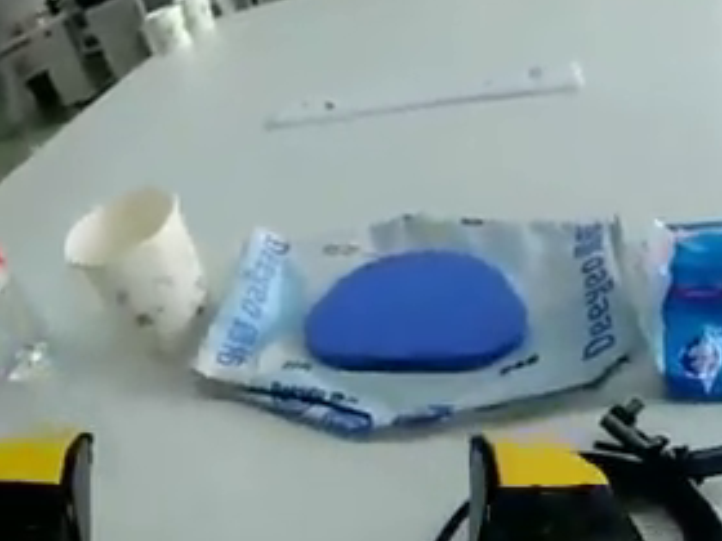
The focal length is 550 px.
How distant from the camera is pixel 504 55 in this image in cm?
49.4

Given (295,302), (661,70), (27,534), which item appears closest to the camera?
(27,534)

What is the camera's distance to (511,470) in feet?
0.324

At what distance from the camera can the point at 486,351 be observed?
236mm

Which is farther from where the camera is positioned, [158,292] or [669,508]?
[158,292]

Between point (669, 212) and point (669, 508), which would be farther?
point (669, 212)

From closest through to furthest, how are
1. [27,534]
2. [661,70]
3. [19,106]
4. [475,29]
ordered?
[27,534] → [661,70] → [475,29] → [19,106]

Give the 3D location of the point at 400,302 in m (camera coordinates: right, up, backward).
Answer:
(0.020, -0.016, -0.272)

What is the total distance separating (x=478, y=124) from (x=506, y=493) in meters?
0.353

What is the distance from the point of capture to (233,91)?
626 mm

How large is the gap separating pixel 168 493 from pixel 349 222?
20.3 cm

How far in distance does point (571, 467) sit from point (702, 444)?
0.426ft

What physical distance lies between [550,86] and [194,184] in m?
0.322

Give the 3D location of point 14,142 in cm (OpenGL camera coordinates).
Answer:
(-275.5, 97.6, -362.3)

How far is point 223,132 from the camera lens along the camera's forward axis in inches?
21.01

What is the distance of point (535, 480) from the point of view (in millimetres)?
95

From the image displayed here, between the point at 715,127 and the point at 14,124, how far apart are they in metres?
4.969

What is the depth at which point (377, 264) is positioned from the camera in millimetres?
296

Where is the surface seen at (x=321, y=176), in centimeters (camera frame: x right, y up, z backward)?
(-3.0, 7.2, -41.0)

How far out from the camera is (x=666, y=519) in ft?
0.530

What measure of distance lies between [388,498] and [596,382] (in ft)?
0.315

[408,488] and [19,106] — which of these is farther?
[19,106]

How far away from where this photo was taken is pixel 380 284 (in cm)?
28.4
